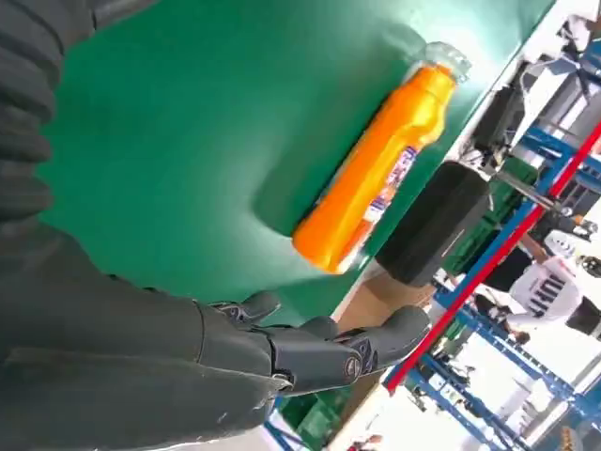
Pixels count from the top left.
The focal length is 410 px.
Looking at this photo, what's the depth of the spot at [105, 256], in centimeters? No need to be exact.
33 cm
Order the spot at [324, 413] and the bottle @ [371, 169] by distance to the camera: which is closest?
The bottle @ [371, 169]
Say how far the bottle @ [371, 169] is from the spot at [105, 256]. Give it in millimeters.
279 mm
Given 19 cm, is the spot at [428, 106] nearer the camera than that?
No
